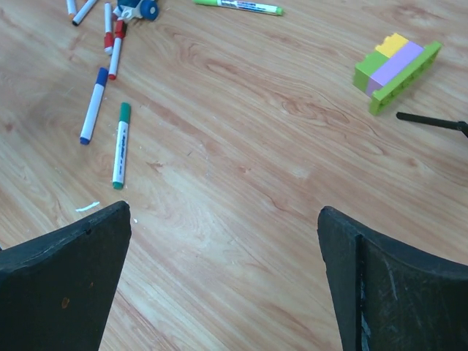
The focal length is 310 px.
**Question:** Left or right: where is the blue cap at pixel column 102, row 76 relative to the jaws?
**Answer:** left

**Question:** how far to the green cap at pixel column 126, row 109 from the fingertips
Measure in centimetres. Just the number.
**Answer:** 33.2

**Question:** How far does the TCP still need to travel forward to reach the level of the blue cap at pixel column 102, row 76 (centimetres)? Just the number.
**Answer:** 32.0

